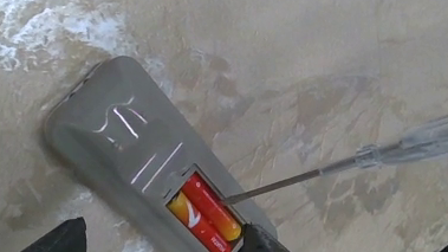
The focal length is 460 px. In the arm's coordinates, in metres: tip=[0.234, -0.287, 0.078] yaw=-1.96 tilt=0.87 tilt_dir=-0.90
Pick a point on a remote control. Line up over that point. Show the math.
Remote control: at (140, 158)
Going straight down, the gripper lands at: (95, 197)
Error right in the image ≈ 0.012 m
Error up in the image ≈ 0.019 m
Image right, in the arm's axes = (cos(yaw), sin(yaw)) = (cos(-1.96), sin(-1.96)) = (-0.379, -0.925)
Image up, in the arm's axes = (-sin(yaw), cos(yaw)) = (0.925, -0.379)
Move = error right × image right + error up × image up = 0.012 × (-0.379, -0.925) + 0.019 × (0.925, -0.379) = (0.013, -0.018) m
Goal = tip + move = (0.234, -0.287) + (0.013, -0.018) = (0.247, -0.305) m
Length of the move = √(0.013² + (-0.018)²) = 0.022 m
Lined up before moving (within 0.02 m)? 0.022 ≥ 0.02, so no
